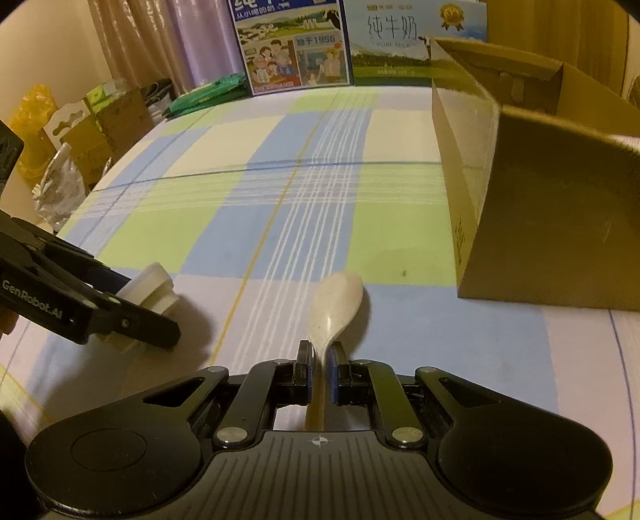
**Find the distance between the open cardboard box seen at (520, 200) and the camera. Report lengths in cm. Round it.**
12 cm.

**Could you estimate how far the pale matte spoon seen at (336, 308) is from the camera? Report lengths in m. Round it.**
0.16 m.

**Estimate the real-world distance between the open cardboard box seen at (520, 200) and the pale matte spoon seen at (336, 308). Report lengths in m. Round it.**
0.11 m.

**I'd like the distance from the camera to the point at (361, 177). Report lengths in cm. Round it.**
30 cm.

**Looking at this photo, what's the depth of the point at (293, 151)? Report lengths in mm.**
357 mm.

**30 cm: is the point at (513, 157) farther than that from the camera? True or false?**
False.

